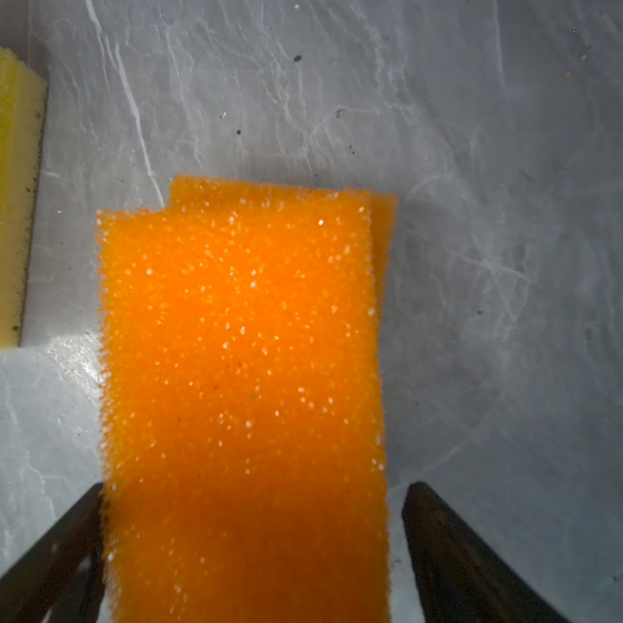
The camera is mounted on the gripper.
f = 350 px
Operator: Along the hand's own axes, what displacement gets it to the orange sponge at <205, 504> in mm?
Robot: 15 left / 11 up / 8 back
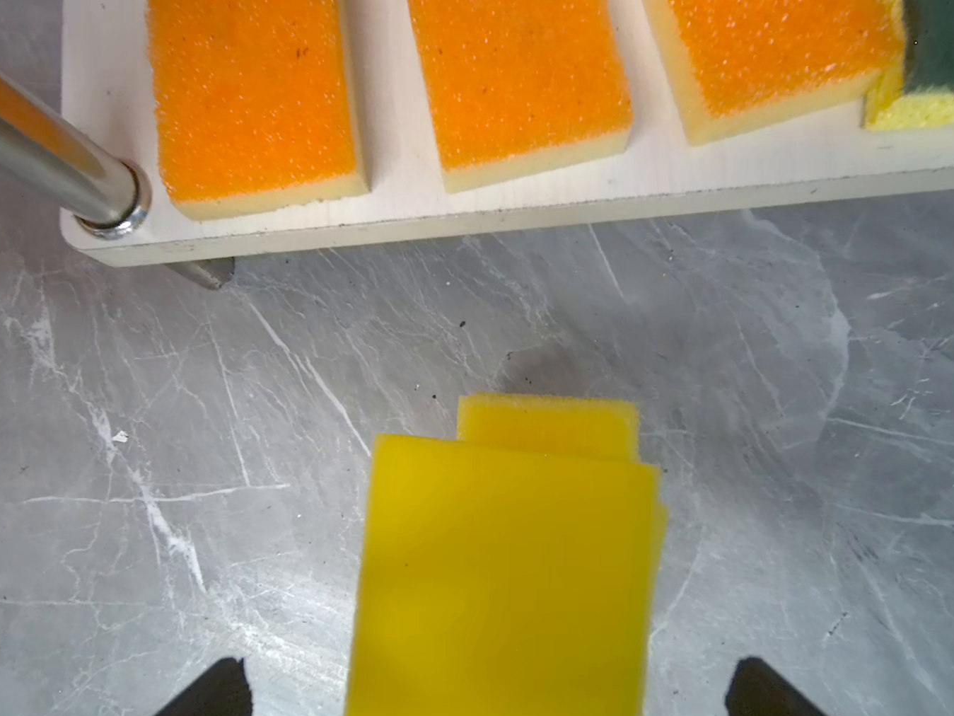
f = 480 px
Operator: Along the hand's own axes, what displacement gets it to the orange sponge at <527, 86> in mm?
Robot: 9 right / 110 up / 134 forward
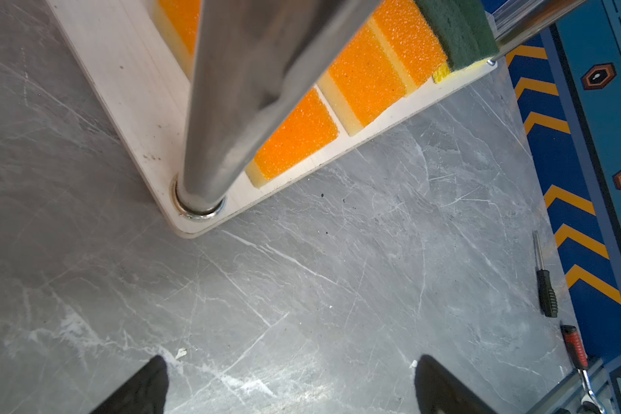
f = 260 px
Operator: Along the hand's own axes, what displacement gets it to the orange sponge at <308, 129> in mm?
Robot: 10 right / 64 up / 120 forward
